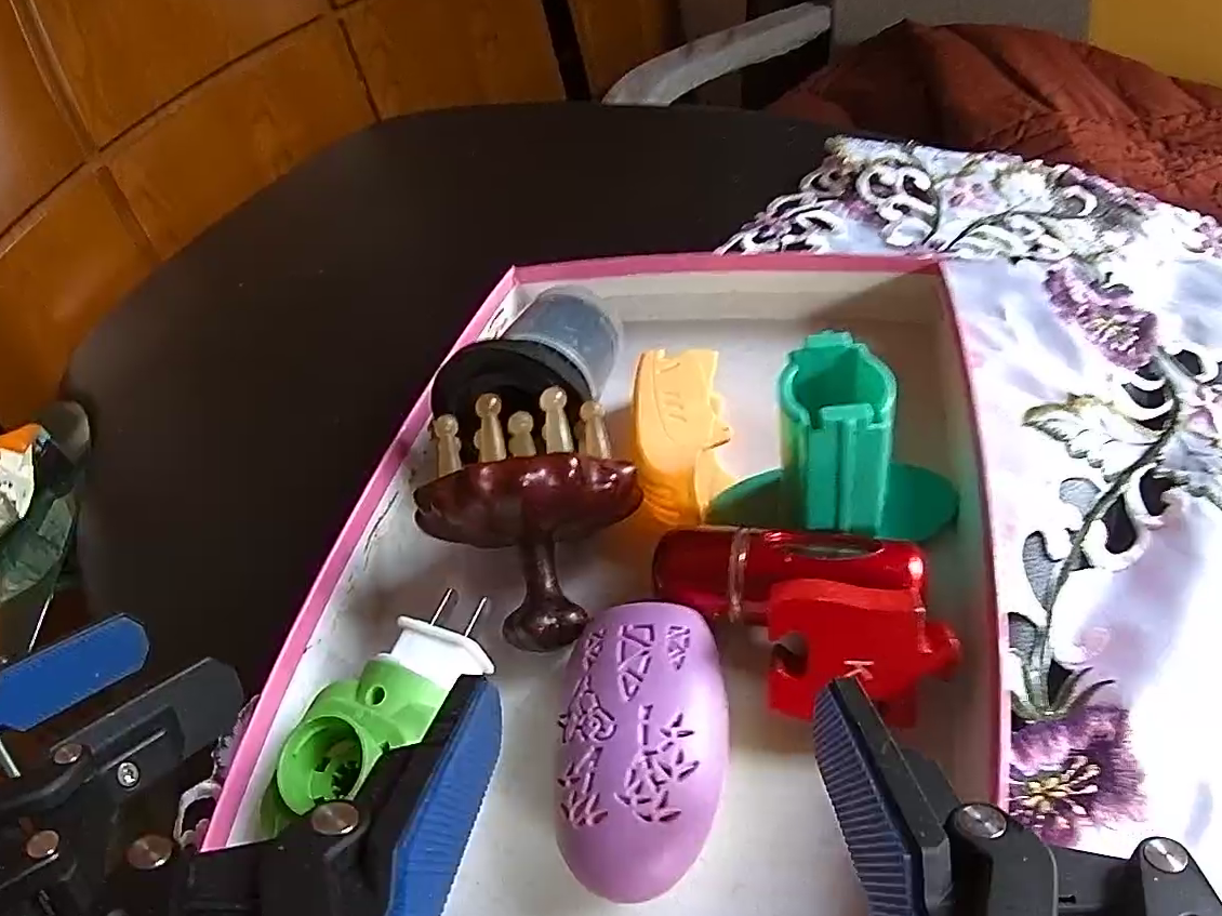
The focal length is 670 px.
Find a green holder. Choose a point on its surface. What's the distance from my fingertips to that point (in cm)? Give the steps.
Where the fingertips would meet: pixel (661, 696), depth: about 12.9 cm
Green holder: pixel (836, 481), depth: about 16.3 cm
Forward = object depth - fingertip depth = 16.3 - 12.9 = 3.4 cm
Right of the fingertips: about 4.4 cm
Down from the fingertips: about -4.4 cm
Straight-line distance = sqrt(forward^2 + right^2 + down^2) = sqrt(3.4^2 + 4.4^2 + (-4.4)^2) = 7.1 cm
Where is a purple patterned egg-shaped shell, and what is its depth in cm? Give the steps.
Position in the image: (645, 695)
Edge pixels: (559, 752), (727, 752)
Apparent size = 727 - 559 = 168 px
Real size: about 3.8 cm
Depth = focal length * real size / apparent size = 670 * 3.8 / 168 = 15.2 cm
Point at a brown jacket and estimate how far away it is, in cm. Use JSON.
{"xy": [993, 71], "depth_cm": 49.6}
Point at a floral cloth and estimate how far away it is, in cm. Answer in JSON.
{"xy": [1149, 534], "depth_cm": 17.9}
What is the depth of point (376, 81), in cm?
77.4
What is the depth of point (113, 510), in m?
0.303
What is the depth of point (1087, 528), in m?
0.187
